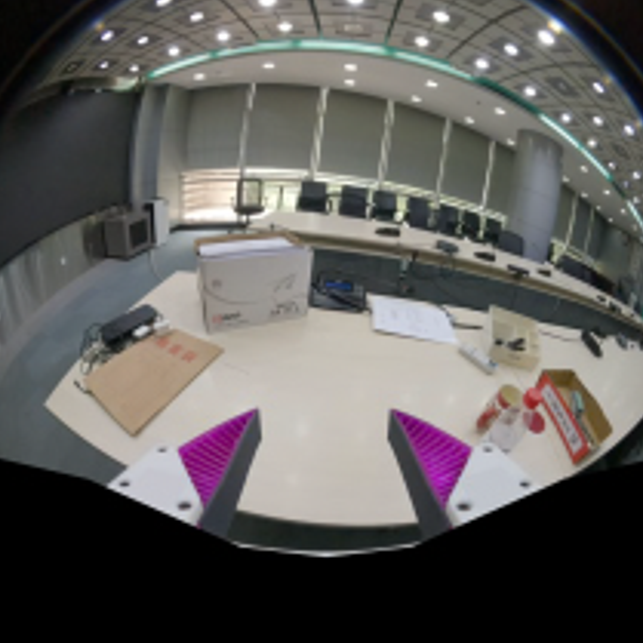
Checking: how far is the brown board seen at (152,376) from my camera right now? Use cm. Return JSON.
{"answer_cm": 53.1}
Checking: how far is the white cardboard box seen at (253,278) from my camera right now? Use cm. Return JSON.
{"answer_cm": 69.3}
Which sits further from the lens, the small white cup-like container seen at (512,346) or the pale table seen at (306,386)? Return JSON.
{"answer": "small white cup-like container"}
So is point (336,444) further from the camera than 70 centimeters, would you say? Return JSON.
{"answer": false}
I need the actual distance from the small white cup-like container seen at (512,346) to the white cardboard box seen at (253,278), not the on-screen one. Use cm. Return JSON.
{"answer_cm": 80.9}
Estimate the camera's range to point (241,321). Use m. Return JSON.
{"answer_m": 0.745}
